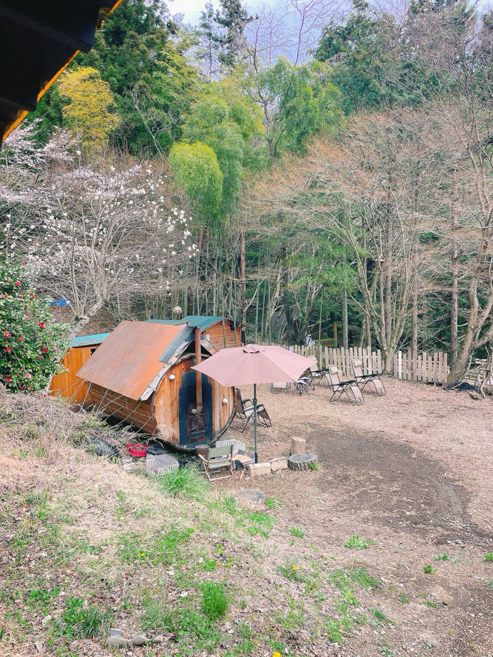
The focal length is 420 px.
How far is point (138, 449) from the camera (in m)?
6.391
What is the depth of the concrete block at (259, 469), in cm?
627.0
